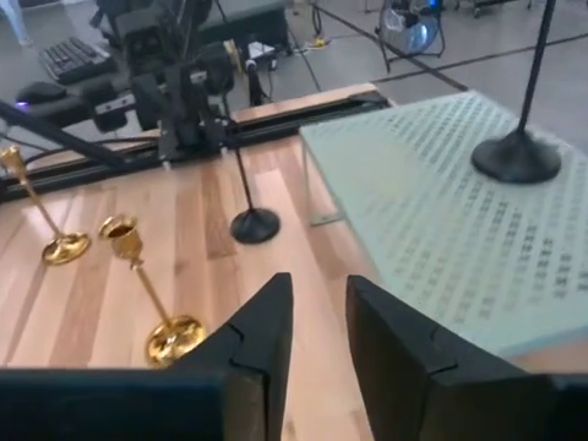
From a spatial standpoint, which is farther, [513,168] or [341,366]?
[341,366]

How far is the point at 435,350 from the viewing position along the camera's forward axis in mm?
64

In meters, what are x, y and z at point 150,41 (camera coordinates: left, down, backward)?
(0.172, -0.214, -0.469)

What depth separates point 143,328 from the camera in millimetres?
430

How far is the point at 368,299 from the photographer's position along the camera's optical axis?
0.281 ft

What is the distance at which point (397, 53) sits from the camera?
3.35 metres

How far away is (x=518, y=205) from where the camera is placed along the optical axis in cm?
30.7

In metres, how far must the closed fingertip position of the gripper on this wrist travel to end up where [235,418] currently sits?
0.07

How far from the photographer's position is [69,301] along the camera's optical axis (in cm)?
47.6

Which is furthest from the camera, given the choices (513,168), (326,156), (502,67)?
(502,67)

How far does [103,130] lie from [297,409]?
1.310 ft

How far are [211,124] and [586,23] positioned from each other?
13.208ft

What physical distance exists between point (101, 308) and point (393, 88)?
2814 mm

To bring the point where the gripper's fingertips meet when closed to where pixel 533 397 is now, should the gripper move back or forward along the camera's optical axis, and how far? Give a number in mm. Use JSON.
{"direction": "back", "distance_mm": 72}

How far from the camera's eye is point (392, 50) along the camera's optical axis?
11.042 feet

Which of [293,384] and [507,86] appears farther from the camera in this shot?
[507,86]

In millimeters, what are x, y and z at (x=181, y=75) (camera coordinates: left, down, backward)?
(136, -176, -477)

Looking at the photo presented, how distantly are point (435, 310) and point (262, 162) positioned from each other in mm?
489

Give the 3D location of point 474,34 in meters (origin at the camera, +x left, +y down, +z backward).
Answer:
(-1.610, -1.655, -3.580)

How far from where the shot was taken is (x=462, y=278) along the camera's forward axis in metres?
0.26

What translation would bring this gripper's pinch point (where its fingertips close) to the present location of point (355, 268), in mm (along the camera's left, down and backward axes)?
(-64, 37, -353)

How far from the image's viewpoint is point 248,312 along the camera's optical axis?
79 millimetres

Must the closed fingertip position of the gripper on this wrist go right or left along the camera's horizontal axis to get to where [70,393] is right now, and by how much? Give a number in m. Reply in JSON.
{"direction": "left", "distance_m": 0.027}

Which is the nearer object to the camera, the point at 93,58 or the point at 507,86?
the point at 93,58

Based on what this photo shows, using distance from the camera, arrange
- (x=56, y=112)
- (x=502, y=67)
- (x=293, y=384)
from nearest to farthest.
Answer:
1. (x=293, y=384)
2. (x=56, y=112)
3. (x=502, y=67)

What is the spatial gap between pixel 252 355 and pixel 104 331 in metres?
0.43

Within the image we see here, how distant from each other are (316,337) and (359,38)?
4.04m
